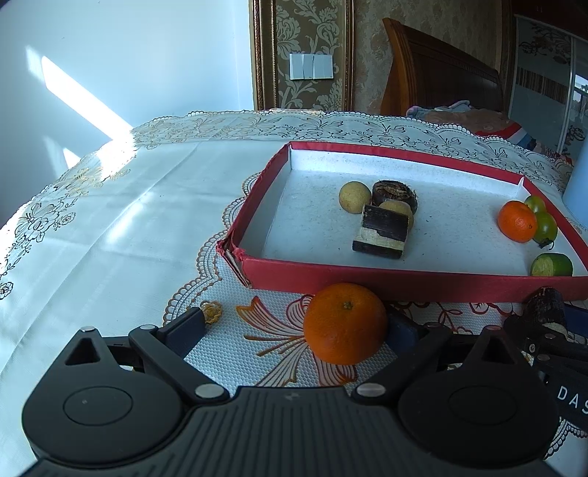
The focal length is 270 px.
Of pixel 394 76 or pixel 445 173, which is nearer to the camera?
pixel 445 173

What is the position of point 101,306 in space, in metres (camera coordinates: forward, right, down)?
(0.159, -0.136, 0.045)

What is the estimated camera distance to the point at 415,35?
35.77 inches

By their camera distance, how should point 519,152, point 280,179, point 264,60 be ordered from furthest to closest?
1. point 264,60
2. point 519,152
3. point 280,179

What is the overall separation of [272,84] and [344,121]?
15.11 inches

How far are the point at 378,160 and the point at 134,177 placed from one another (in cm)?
31.2

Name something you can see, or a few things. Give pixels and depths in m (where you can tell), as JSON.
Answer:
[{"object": "lace cloth", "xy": [110, 228]}, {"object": "red-rimmed tray", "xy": [404, 283], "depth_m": 0.147}]

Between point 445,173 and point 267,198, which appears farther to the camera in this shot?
point 445,173

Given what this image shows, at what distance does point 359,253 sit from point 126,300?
0.17 meters

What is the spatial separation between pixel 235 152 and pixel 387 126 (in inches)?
11.66

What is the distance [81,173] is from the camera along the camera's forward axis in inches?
14.36

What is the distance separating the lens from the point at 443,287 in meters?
0.15

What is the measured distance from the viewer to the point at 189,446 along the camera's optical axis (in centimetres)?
4.0

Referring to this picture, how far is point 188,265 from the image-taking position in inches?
7.64

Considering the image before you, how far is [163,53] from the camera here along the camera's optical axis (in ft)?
1.89

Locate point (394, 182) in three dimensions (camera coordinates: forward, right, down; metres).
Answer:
(0.241, 0.097, -0.058)

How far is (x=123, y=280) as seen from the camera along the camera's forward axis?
180 millimetres

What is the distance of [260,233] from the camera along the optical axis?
20.7 centimetres
